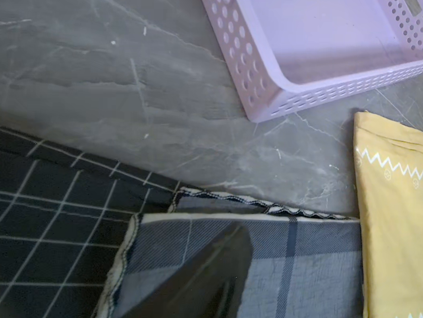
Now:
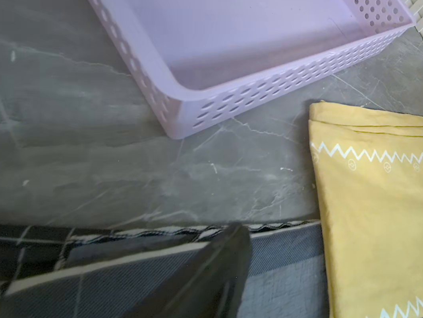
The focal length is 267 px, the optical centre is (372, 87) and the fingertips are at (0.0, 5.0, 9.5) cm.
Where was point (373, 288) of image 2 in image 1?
[402, 292]
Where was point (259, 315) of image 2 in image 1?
[307, 292]
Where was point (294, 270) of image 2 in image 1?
[337, 259]
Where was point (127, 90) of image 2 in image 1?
[220, 73]
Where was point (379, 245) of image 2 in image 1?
[407, 253]
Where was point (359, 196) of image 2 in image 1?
[393, 204]
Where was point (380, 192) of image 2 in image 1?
[410, 204]
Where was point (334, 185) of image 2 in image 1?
[373, 190]
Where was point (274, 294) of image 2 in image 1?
[319, 276]
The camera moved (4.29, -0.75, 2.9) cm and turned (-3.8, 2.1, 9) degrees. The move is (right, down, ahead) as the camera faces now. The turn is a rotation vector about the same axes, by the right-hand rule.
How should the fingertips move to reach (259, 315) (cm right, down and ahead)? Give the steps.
In image 1: (307, 292)
Lens distortion: small
With the camera's turn undone = (307, 292) rotated by (3.8, -2.1, -9) degrees = (330, 274)
Parallax in x = 330 - 259 = 71 px
Pixels from centre = 330 - 372 = -42 px
Depth = (focal length * move right - pixels from centre * move ahead) / parallax = (267 * 4.29 - (-42) * 2.9) / 71 = (1145.43 - (-121.8)) / 71 = 1267.23 / 71 = 17.8 cm
Right of the camera: about -7.6 cm
Down from the camera: about 14.2 cm
Offset = (right, down, depth) - fingertips = (-7.6, 14.2, 17.8) - (0.0, 5.0, 9.5) = (-7.6, 9.2, 8.3) cm
Between the fingers? no
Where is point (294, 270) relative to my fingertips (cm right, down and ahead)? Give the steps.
In image 1: (337, 259)
Lens distortion: small
With the camera's turn undone = (337, 259) rotated by (3.8, -2.1, -9) degrees = (354, 239)
Parallax in x = 354 - 294 = 60 px
Pixels from centre = 354 - 372 = -18 px
Depth = (focal length * move right - pixels from centre * move ahead) / parallax = (267 * 4.29 - (-18) * 2.9) / 60 = (1145.43 - (-52.2)) / 60 = 1197.63 / 60 = 20.0 cm
Right of the camera: about -5.8 cm
Down from the camera: about 12.8 cm
Offset = (right, down, depth) - fingertips = (-5.8, 12.8, 20.0) - (0.0, 5.0, 9.5) = (-5.8, 7.8, 10.5) cm
Between the fingers? no
